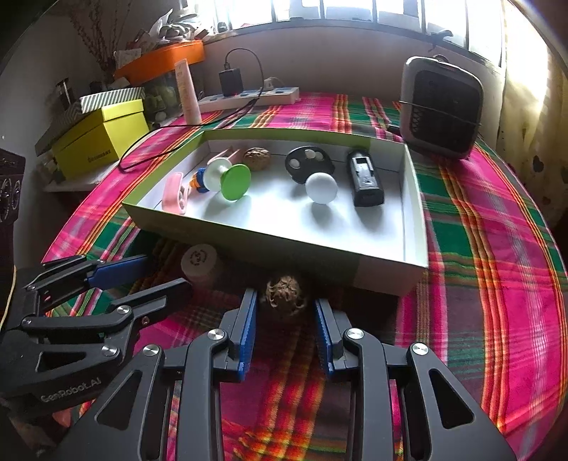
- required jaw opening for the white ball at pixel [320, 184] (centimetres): 2.7
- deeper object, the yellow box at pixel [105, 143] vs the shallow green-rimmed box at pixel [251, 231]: yellow box
